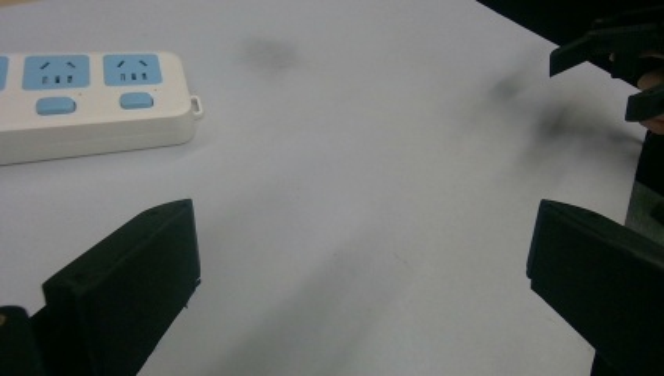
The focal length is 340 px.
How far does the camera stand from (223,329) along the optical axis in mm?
179

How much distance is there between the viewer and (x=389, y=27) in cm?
41.2

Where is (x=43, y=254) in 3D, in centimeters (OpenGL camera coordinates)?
(-15.4, -3.5, -18.0)

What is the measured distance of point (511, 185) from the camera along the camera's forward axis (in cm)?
29.9

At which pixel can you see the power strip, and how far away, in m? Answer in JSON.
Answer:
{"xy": [86, 101], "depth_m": 0.206}

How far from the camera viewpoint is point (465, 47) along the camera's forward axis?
42.8 centimetres

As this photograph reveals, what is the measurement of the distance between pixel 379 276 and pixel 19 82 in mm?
249

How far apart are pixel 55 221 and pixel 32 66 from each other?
0.334 feet

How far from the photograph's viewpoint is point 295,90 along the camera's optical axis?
0.305 m

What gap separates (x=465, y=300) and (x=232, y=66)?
0.876ft

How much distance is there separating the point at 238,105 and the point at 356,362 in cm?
20.8

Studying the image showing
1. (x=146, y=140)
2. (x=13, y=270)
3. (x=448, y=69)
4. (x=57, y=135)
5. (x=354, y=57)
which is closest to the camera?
(x=13, y=270)

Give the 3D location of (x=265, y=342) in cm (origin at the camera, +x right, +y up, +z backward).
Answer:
(-3.6, -8.2, -18.0)

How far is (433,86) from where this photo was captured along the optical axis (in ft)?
1.181

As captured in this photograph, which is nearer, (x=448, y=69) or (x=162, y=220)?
(x=162, y=220)

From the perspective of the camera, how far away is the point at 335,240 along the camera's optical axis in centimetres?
22.6

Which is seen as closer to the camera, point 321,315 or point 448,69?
point 321,315

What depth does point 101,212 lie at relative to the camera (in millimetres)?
200
